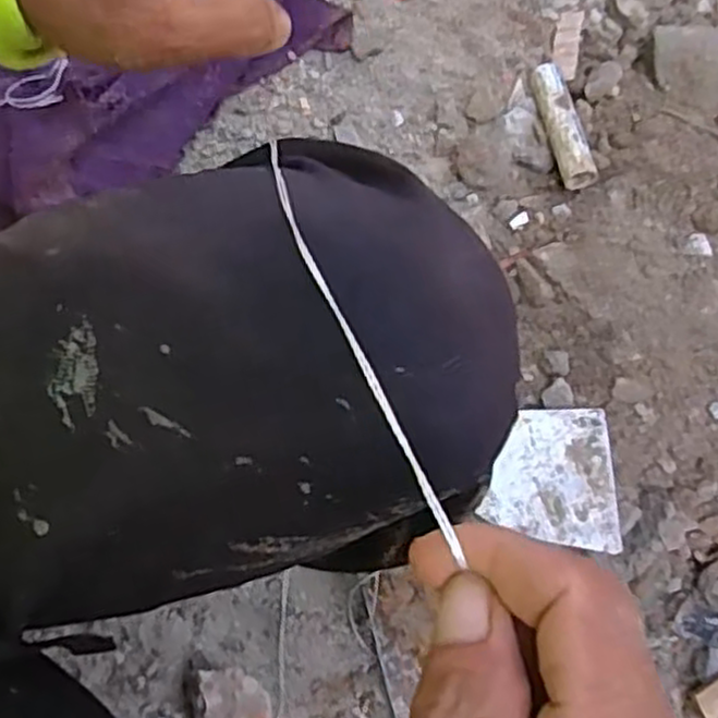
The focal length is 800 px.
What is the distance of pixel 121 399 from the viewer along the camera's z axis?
0.841ft

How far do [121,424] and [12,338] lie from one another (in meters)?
0.05

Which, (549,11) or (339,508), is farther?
(549,11)

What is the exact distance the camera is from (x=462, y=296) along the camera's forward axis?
0.25 m

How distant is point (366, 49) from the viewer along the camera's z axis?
25.82 inches

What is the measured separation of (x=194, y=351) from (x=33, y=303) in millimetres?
66

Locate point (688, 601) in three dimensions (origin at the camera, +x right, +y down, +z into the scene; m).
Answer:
(0.235, 0.172, 0.591)

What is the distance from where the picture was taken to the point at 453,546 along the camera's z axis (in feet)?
0.63

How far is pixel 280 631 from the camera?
0.59 metres

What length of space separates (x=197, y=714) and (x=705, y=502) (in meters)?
0.39

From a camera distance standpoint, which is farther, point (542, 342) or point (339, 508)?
point (542, 342)

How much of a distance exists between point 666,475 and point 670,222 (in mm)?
189

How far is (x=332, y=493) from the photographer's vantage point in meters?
0.26

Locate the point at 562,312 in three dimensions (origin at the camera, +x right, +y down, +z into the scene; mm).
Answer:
(153, -37, 603)

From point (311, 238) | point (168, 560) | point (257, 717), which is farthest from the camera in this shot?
point (257, 717)

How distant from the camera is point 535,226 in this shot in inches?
23.85

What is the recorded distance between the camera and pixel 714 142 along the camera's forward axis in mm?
606

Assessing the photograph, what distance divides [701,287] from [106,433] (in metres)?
0.49

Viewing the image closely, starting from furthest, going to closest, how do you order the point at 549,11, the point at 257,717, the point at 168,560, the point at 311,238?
1. the point at 549,11
2. the point at 257,717
3. the point at 168,560
4. the point at 311,238

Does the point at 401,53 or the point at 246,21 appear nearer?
the point at 246,21

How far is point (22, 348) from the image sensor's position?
26.8 cm

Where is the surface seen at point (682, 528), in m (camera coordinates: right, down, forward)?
(0.232, 0.120, 0.588)

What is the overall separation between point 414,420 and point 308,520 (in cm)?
5.8
